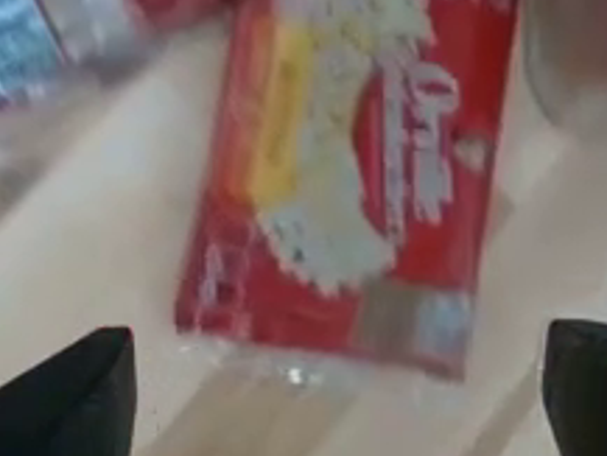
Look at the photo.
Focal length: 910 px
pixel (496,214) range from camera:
373mm
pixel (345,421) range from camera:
347mm
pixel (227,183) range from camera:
325mm
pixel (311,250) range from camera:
330mm
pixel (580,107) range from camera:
383mm
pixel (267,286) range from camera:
328mm
